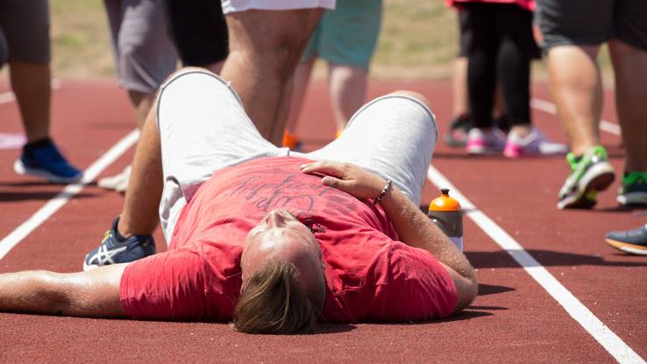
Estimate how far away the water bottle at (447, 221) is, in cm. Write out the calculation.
Edge pixels: (428, 207), (463, 244)
True size ≈ 18.7 cm
Apparent size = √((463 - 428)² + (244 - 207)²) = 51 px
Focal length ≈ 2600 px
Depth = focal length · true size / apparent size = 2600 · 18.7 / 51 = 953.3 cm
